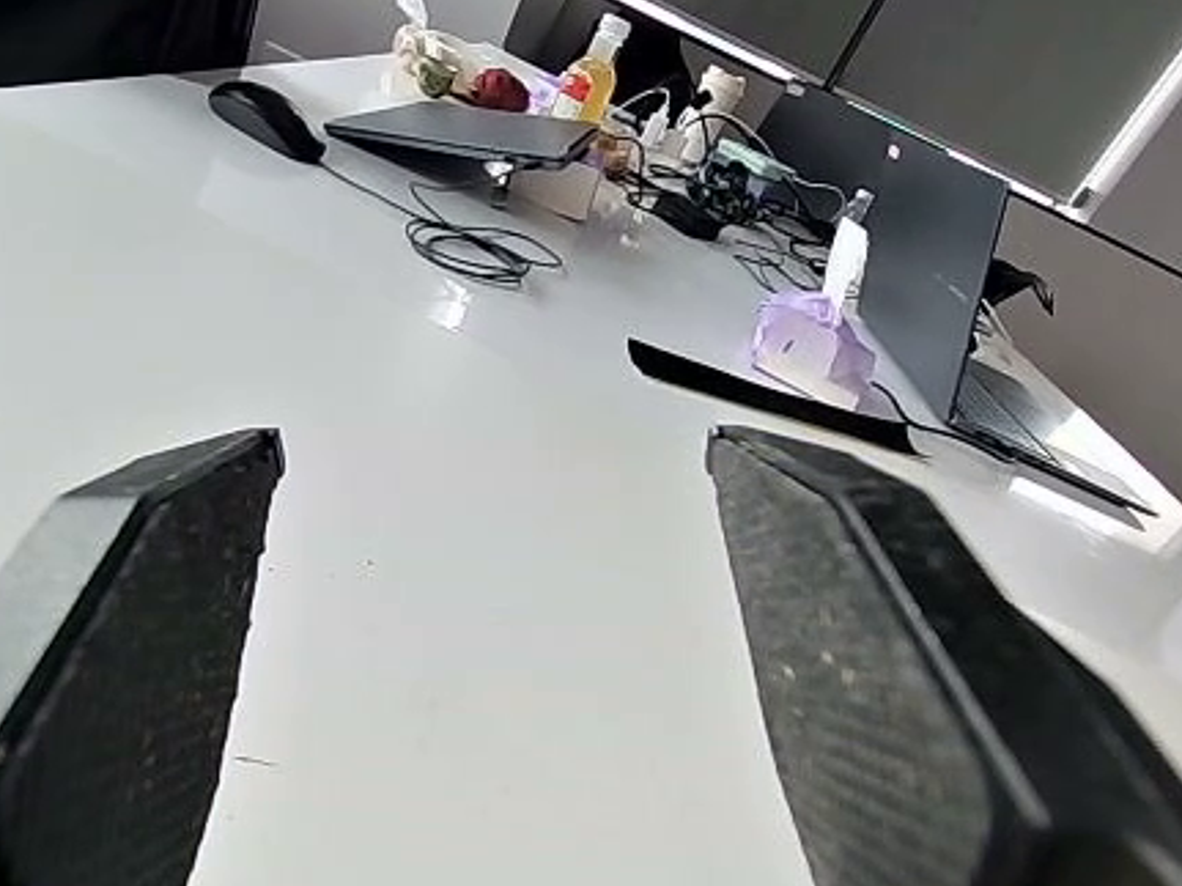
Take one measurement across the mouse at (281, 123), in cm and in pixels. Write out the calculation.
Physical span ≈ 10.1 cm
Endpoints: (217, 87), (324, 148)
Apparent span = √((324 - 217)² + (148 - 87)²) = 123 px
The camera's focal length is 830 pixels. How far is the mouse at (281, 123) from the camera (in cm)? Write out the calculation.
Distance from the camera = focal length × physical span / apparent span = 830 × 10.1 / 123 = 68.2 cm
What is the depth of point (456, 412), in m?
0.446
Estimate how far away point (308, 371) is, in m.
0.419
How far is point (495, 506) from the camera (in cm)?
38.6
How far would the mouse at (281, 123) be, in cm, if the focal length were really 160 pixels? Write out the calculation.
Distance from the camera = focal length × physical span / apparent span = 160 × 10.1 / 123 = 13.1 cm
